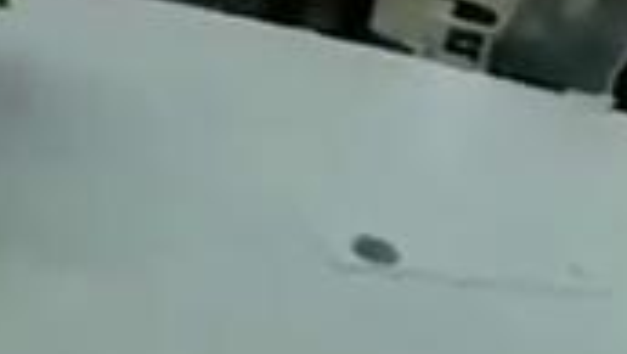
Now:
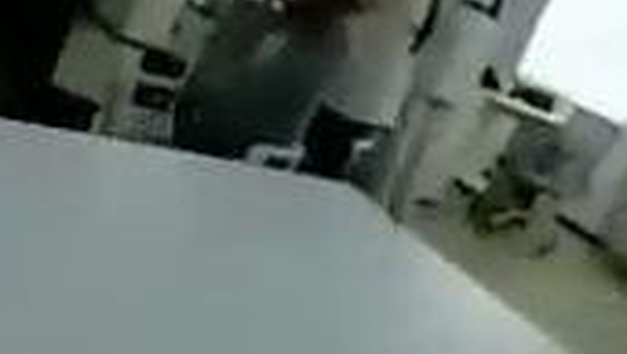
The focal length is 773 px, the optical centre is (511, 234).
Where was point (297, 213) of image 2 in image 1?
[591, 130]
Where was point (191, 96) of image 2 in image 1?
[502, 46]
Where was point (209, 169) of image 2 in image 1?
[511, 90]
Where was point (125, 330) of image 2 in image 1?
[452, 198]
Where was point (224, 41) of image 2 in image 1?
out of view
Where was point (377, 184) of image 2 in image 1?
out of view
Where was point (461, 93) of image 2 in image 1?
out of view
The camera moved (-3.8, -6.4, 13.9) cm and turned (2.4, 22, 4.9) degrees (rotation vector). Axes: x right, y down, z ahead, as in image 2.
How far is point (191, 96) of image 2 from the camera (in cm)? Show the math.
Match in image 1: (502, 46)
Lens distortion: too large to triangulate
Depth ~ 224.2 cm
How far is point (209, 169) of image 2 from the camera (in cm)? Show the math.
Match in image 1: (511, 90)
Lens distortion: too large to triangulate
Depth ~ 102.8 cm
